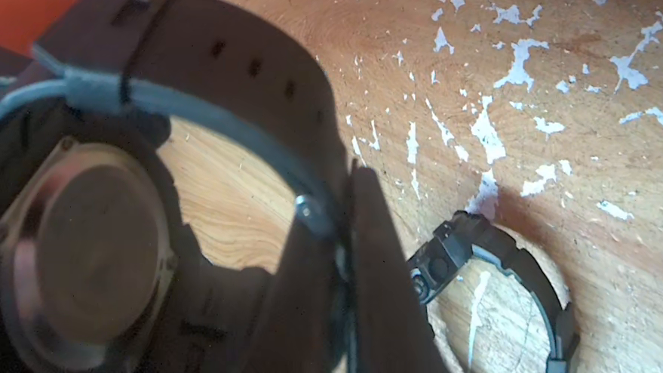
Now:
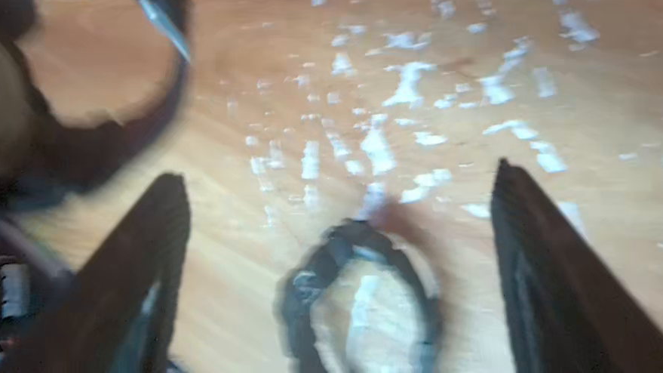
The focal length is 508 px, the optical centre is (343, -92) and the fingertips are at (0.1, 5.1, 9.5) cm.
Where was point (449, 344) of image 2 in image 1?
[587, 359]
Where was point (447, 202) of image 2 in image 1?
[576, 198]
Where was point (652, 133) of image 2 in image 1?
out of view
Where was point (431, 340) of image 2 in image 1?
[566, 356]
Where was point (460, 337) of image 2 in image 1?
[599, 352]
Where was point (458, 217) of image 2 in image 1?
[590, 216]
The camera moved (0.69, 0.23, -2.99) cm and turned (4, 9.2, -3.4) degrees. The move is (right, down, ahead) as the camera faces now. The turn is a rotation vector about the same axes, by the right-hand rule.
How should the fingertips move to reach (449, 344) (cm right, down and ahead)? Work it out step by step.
Same point in image 1: (587, 359)
Lens distortion: small
Without the rotation = (587, 359) rotated by (-4, -9.2, 3.4) degrees = (478, 408)
Parallax in y = 408 - 344 = 64 px
Pixels from centre = 408 - (-92) = 500 px
Depth = (focal length × move down - pixels from centre × move ahead) / parallax = (508 × 0.23 - 500 × (-2.99)) / 64 = (116.84 - (-1495)) / 64 = 1611.84 / 64 = 25.2 cm
Right of the camera ≈ 5.3 cm
Down from the camera ≈ 20.2 cm
From the fingertips = (right, down, depth) - fingertips = (5.3, 20.2, 25.2) - (0.1, 5.1, 9.5) = (5.2, 15.1, 15.7) cm
Is that point where the fingertips would close? no
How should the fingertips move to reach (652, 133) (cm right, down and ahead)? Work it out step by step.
Same point in image 1: out of view, so can't triangulate
Depth ≈ 24.5 cm
Right of the camera ≈ 15.0 cm
Down from the camera ≈ 10.1 cm
From the fingertips = (right, down, depth) - fingertips = (15.0, 10.1, 24.5) - (0.1, 5.1, 9.5) = (14.9, 5.0, 15.0) cm
Is that point where the fingertips would close? no
